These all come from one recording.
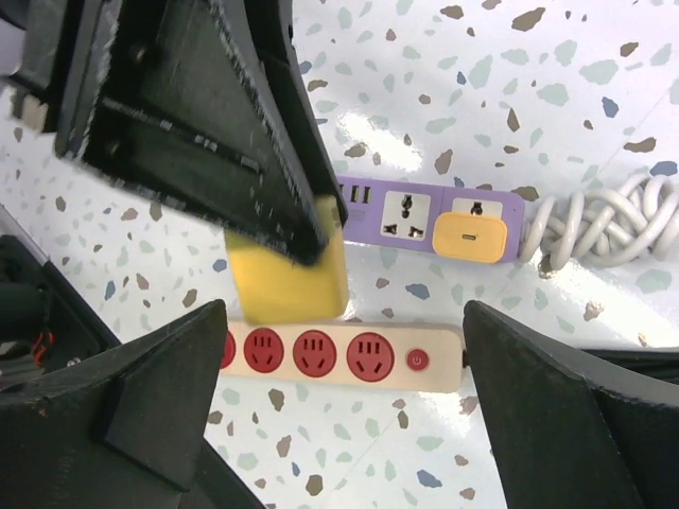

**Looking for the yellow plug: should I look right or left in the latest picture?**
right

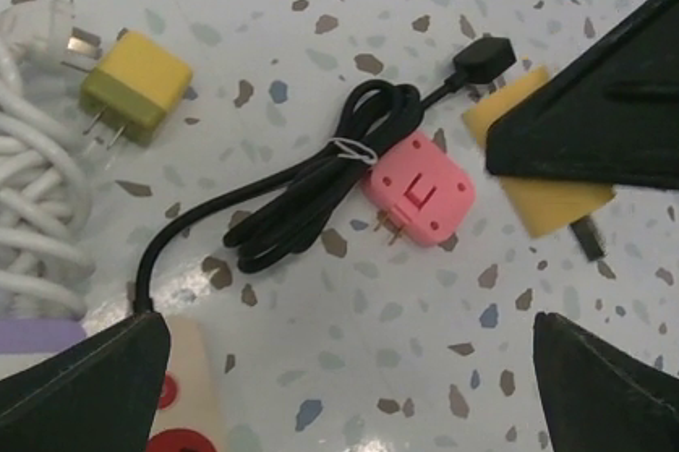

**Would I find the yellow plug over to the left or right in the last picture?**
left

